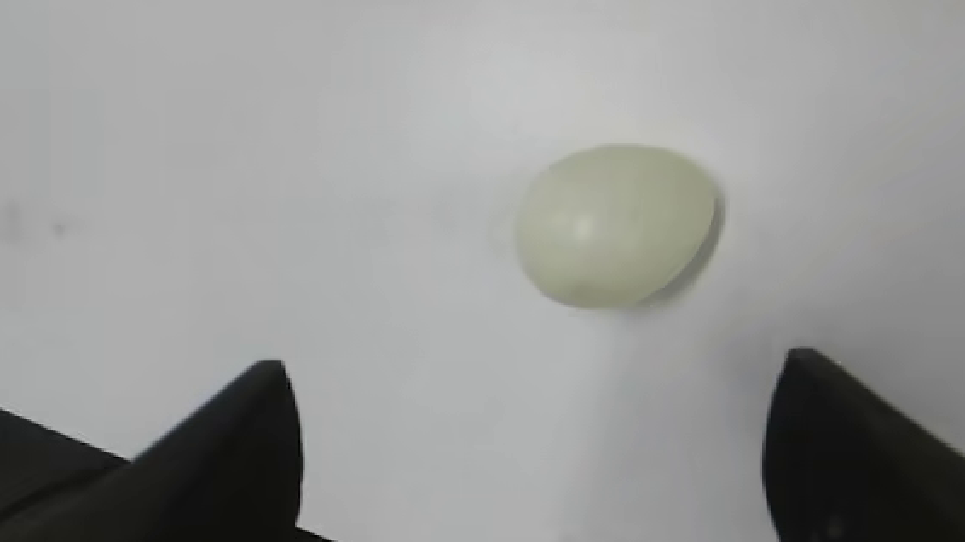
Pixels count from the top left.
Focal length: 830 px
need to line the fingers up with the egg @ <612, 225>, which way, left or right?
right
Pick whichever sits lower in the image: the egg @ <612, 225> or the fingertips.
the fingertips
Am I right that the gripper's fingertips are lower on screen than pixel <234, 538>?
no
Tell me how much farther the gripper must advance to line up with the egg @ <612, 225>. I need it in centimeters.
11.4 centimeters
